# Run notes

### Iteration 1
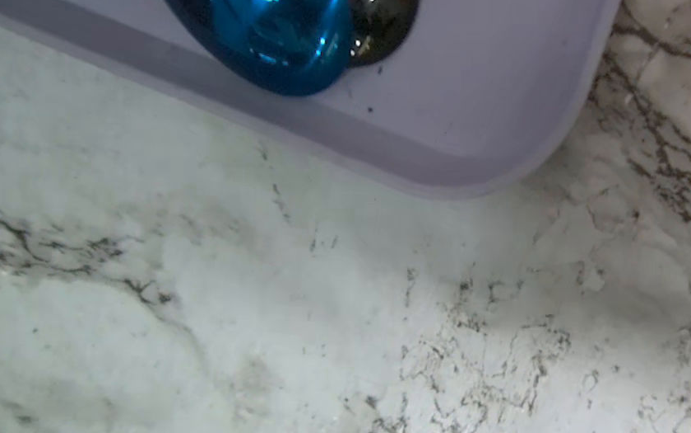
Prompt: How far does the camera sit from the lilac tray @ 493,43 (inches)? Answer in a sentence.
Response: Relative to the camera, the lilac tray @ 493,43 sits at a depth of 5.3 inches.

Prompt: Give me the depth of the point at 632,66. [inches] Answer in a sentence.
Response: Seen from the camera, the point at 632,66 lies at a depth of 4.8 inches.

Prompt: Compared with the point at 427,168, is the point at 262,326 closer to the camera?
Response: No.

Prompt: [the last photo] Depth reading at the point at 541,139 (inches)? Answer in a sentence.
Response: The z-distance from the camera to the point at 541,139 is 5.0 inches.

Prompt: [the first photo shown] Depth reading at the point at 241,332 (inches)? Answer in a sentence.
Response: The distance from the camera to the point at 241,332 is 6.7 inches.


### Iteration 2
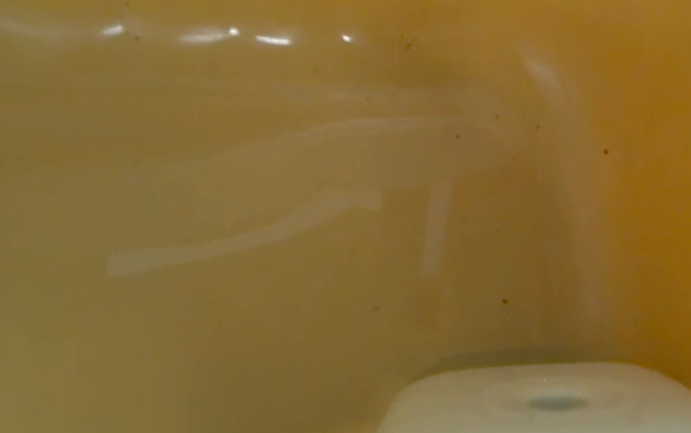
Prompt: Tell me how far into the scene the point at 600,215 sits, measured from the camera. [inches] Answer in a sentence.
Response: The point at 600,215 appears at a camera distance of 4.8 inches.

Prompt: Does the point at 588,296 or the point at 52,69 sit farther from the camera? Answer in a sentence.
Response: Of the point at 588,296 and the point at 52,69, the one with the larger depth is the point at 52,69.


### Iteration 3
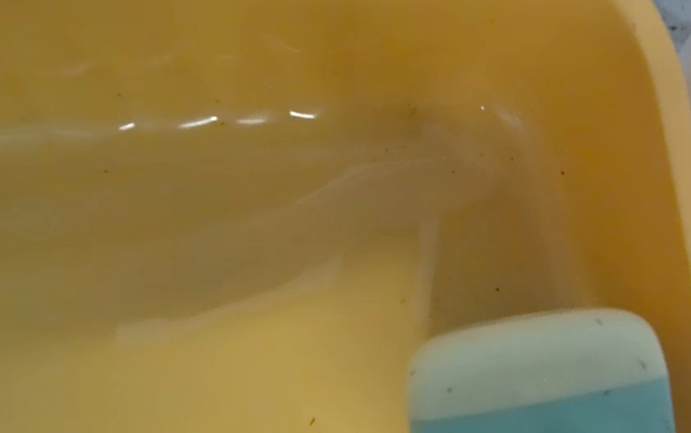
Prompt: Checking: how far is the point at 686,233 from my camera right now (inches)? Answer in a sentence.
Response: The estimated depth of the point at 686,233 from the camera is 3.9 inches.

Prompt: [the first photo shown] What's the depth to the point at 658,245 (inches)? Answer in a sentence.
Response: The z-distance from the camera to the point at 658,245 is 4.7 inches.

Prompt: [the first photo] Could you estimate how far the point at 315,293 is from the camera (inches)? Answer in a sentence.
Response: From the look of it, the point at 315,293 is 6.3 inches from the camera.

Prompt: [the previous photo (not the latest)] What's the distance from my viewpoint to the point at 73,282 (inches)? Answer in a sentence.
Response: The point at 73,282 has a depth from the camera of 5.4 inches.

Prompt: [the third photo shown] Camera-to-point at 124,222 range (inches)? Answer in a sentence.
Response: The scene depth at the point at 124,222 is 7.5 inches.

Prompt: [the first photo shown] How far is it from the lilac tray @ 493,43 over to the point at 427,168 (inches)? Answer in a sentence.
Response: The lilac tray @ 493,43 and the point at 427,168 are 1.3 inches apart.

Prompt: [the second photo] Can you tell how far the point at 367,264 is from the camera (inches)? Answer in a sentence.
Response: The z-distance from the camera to the point at 367,264 is 5.1 inches.

